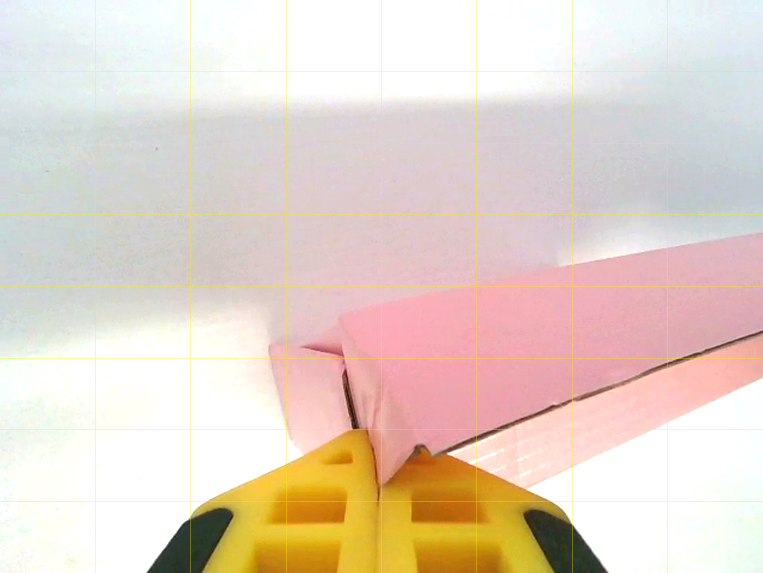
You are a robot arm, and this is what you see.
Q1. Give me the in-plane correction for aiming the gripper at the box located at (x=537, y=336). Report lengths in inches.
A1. right 1.2 in, up 0.9 in

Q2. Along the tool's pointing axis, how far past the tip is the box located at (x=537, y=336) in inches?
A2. 0.4 in

